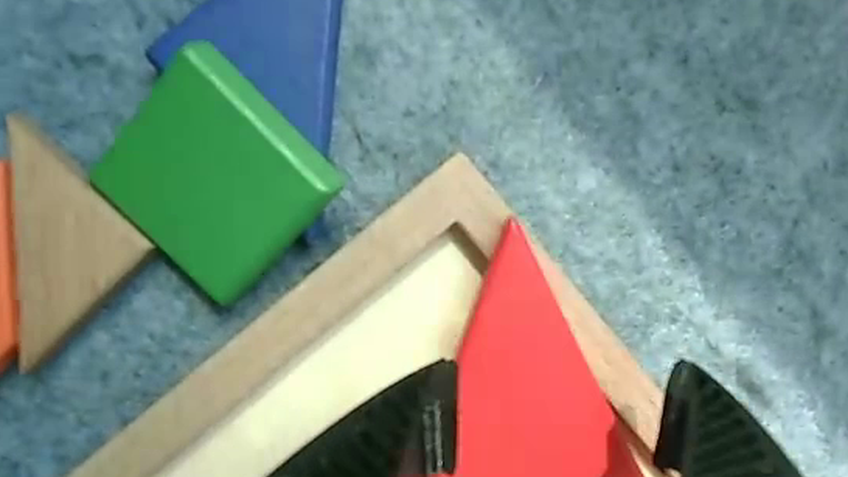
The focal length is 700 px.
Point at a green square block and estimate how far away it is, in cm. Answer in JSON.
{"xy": [218, 173], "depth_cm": 12.4}
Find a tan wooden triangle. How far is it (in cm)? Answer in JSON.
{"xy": [62, 243], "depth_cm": 12.9}
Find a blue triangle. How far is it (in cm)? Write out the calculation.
Position in the image: (271, 8)
Edge pixels: (189, 14), (340, 28)
Span in the image = √((340 - 189)² + (28 - 14)²) = 152 px
True span ≈ 2.7 cm
Depth = focal length × true span / span in the image = 700 × 2.7 / 152 = 12.4 cm
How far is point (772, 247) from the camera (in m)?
0.155
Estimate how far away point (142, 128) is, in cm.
12.4
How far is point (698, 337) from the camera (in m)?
0.154
